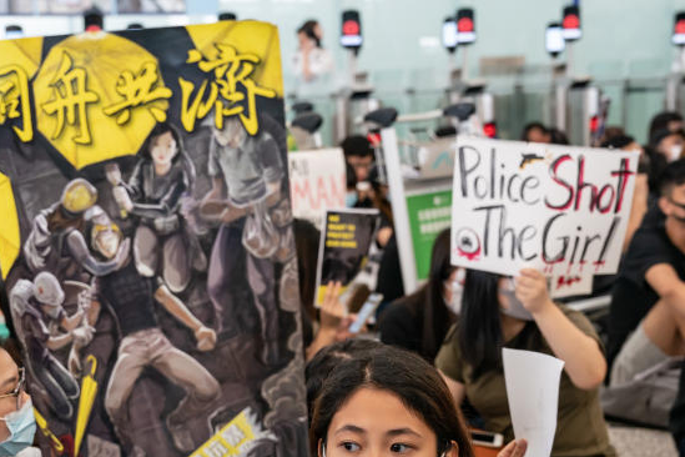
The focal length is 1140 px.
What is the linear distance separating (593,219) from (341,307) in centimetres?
68

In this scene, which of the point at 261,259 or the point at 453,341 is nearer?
the point at 261,259

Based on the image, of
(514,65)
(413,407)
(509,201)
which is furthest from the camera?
(514,65)

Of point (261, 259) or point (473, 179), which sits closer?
point (261, 259)

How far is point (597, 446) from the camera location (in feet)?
10.3

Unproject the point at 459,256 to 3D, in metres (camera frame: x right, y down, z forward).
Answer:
(0.30, 0.07, 2.96)

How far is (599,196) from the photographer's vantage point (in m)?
2.95

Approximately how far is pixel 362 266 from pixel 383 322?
185mm

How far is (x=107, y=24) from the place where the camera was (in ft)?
31.6

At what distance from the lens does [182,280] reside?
45.8 inches

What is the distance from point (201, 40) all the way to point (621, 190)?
2006 millimetres

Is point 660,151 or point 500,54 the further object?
point 500,54

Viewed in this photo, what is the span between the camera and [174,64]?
1.16 m

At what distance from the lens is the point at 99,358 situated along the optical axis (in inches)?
46.0

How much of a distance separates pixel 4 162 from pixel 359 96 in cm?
695

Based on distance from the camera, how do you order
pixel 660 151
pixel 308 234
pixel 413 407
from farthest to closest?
pixel 660 151
pixel 308 234
pixel 413 407

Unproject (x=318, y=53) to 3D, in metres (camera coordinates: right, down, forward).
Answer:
(-0.21, -1.49, 9.82)

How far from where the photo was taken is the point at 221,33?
3.80 ft

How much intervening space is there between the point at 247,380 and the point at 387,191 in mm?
4212

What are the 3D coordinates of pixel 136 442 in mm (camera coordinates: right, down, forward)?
(-211, 219, 1153)

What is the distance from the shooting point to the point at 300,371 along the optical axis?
3.93 ft

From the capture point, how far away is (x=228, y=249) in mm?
1167

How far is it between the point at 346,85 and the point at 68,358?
9.64 meters
